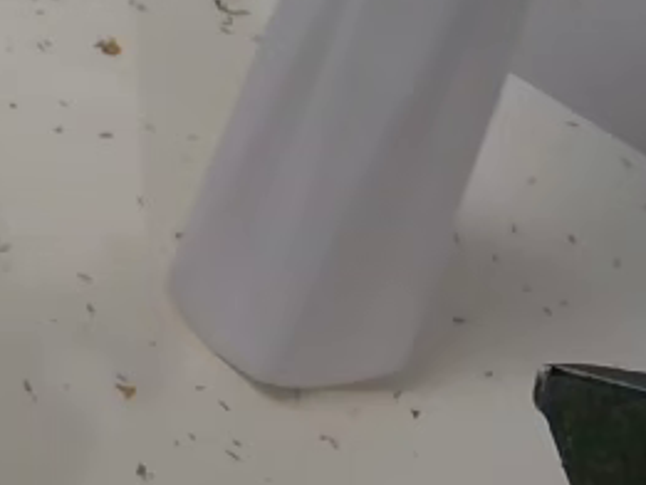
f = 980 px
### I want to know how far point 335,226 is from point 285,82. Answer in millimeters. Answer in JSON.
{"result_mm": 36}

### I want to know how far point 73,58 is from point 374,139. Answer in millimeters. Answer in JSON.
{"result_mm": 172}

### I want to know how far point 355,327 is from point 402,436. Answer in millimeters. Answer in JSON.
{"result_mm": 39}

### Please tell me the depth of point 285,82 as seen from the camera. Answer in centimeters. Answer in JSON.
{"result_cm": 22.5}

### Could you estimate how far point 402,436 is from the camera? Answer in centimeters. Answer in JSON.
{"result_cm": 28.0}

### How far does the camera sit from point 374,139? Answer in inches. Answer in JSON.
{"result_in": 8.7}

